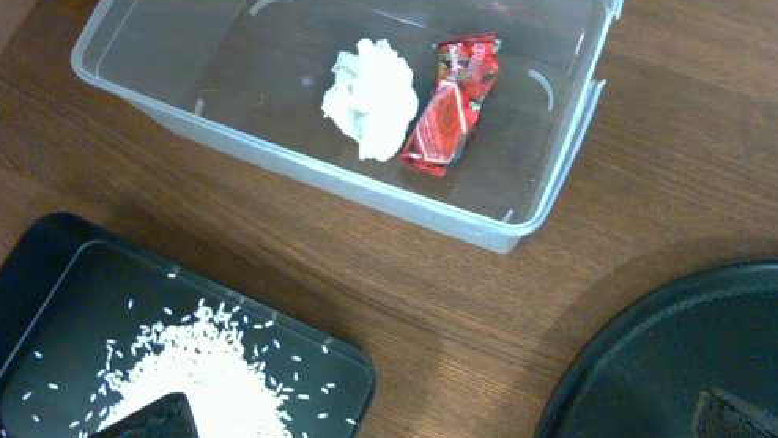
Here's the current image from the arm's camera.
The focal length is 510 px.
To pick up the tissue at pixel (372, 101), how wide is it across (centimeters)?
6.9

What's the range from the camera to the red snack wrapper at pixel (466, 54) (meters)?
0.394

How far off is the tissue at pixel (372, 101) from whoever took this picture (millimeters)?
373

